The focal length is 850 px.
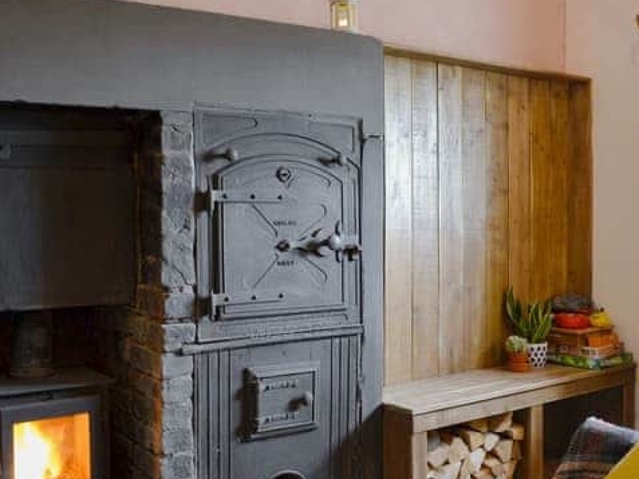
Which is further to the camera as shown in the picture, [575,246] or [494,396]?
[575,246]

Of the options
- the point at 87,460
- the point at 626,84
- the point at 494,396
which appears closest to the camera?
the point at 87,460

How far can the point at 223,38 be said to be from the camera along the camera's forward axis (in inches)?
112

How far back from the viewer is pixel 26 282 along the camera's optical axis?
8.73ft

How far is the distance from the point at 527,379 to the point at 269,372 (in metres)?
1.25

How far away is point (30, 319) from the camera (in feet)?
9.26

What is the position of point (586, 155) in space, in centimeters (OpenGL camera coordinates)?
(131, 41, -415)

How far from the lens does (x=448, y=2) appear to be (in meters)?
3.74

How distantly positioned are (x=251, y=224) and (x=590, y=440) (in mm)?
1314

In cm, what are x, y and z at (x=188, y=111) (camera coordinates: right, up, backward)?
(-42, 41, -277)

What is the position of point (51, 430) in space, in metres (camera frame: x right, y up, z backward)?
(-0.87, -0.62, -2.74)

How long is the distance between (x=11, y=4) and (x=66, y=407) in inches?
48.2

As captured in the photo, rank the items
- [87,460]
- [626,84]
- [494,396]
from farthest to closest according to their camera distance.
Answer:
[626,84] → [494,396] → [87,460]

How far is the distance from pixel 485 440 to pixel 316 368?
0.86 m

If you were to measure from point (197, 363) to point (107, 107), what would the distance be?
34.4 inches

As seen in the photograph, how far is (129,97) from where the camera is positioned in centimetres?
266

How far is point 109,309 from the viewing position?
3117mm

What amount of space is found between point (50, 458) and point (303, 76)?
155cm

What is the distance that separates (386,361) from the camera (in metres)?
3.53

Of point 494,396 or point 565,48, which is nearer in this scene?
point 494,396

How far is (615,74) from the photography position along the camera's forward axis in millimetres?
4017

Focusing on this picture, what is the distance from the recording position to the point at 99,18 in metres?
2.60
